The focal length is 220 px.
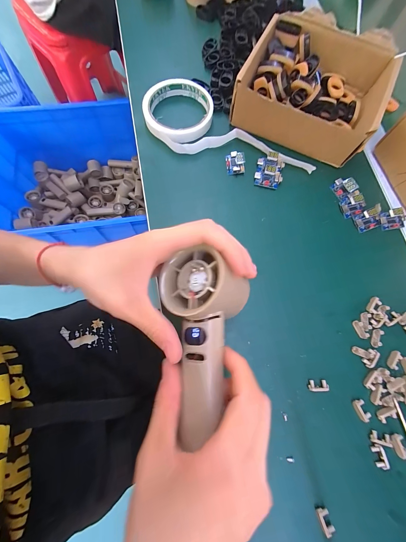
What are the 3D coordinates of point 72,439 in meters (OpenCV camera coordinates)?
(-0.169, 0.217, 0.288)

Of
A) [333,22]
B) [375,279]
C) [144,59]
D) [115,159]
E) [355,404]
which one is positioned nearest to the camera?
[355,404]

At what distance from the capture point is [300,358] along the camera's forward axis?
0.748ft

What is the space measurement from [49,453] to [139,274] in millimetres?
290

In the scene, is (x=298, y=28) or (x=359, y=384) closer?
(x=359, y=384)

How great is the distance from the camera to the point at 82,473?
0.28 metres

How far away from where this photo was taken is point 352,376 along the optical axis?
0.736ft

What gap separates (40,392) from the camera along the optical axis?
0.29 metres

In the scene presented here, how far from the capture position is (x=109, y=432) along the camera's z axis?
299 mm

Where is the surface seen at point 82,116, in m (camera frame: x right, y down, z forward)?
(-0.422, -0.542, 0.785)

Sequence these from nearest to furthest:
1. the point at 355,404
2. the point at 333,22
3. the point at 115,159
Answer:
1. the point at 355,404
2. the point at 333,22
3. the point at 115,159

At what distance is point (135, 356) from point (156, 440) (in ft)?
0.68

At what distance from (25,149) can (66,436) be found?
101.7 centimetres

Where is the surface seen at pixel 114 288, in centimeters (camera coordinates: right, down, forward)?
(-6.7, 1.4, 16.9)

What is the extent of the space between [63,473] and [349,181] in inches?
19.91

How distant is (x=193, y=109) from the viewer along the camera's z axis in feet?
1.07

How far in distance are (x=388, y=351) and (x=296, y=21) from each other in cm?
41.0

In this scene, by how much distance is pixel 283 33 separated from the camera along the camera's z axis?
0.953 ft

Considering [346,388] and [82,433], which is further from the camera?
[82,433]

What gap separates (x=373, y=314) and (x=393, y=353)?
0.04m

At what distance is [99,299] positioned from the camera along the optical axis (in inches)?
6.69

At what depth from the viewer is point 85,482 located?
0.916ft

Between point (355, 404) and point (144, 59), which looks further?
point (144, 59)
